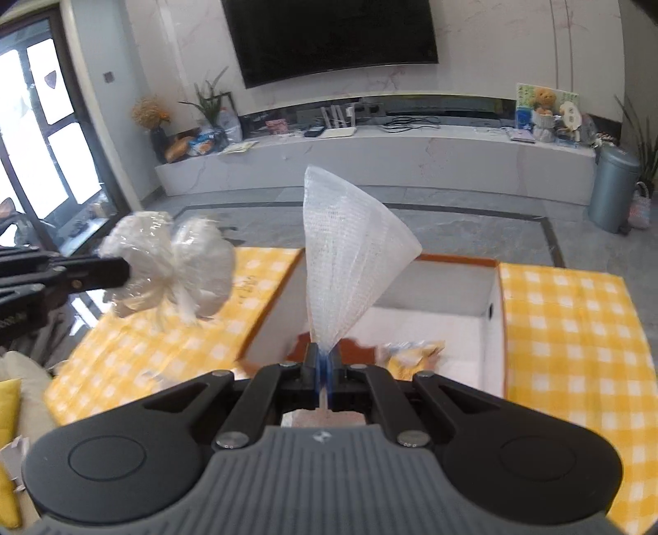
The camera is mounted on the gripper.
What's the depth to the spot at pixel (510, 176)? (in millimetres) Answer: Close to 1310 mm.
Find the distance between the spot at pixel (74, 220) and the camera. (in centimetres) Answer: Approximately 241.5 cm.
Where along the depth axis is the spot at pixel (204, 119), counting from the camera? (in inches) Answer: Roughly 76.0 in.
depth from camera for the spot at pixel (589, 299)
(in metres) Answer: Roughly 0.378 m from the viewpoint.
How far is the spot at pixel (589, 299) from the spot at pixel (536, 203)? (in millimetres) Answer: Roughly 1186 mm.
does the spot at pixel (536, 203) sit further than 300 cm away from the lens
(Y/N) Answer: N
